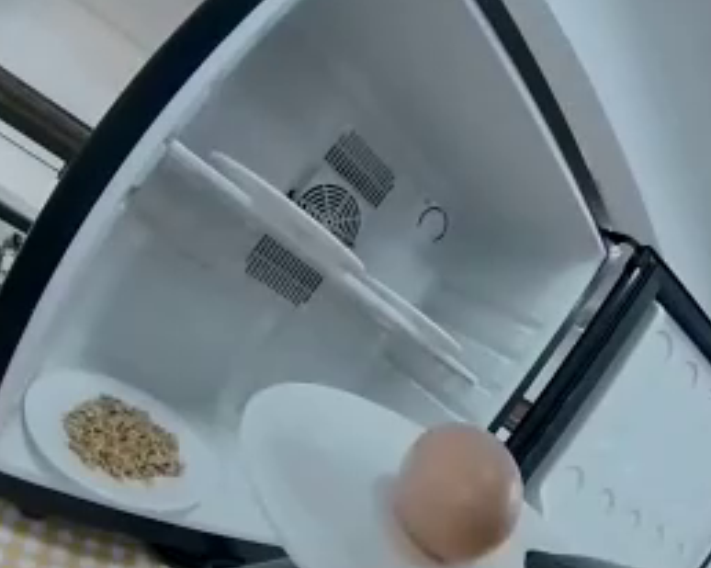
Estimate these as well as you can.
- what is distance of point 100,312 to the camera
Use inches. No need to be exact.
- Approximately 16 in.
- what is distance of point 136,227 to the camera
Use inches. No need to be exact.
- Approximately 16 in.
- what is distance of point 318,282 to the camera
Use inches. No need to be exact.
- Approximately 20 in.
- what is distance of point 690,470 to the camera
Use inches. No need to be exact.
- Approximately 15 in.
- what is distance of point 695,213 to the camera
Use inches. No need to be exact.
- Approximately 77 in.
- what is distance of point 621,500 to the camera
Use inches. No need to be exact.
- Approximately 15 in.
